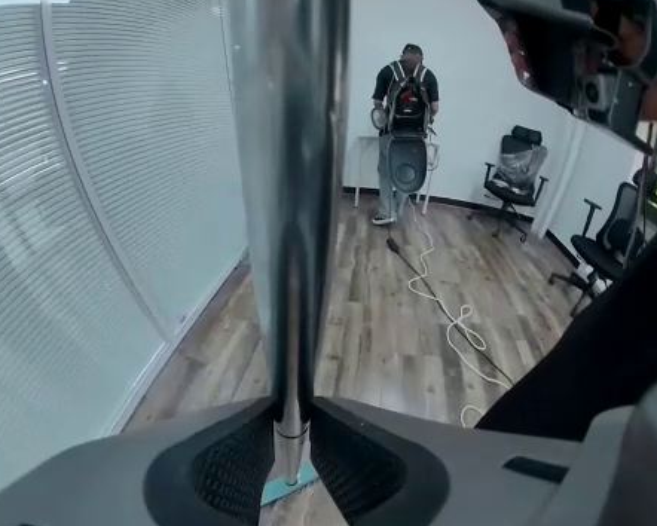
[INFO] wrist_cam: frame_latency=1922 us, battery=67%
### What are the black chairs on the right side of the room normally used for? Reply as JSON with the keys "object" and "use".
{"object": "office chair", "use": "sitting on, usually while working at a desk"}

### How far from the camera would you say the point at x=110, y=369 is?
52.6cm

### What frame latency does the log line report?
1922 us

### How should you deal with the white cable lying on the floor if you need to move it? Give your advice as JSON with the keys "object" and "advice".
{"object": "white cable", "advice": "Lift it gently and lay it to one side without pulling it tight, since it may be attached to something, and avoid rolling over it."}

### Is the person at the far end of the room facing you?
No, the person has their back to you.

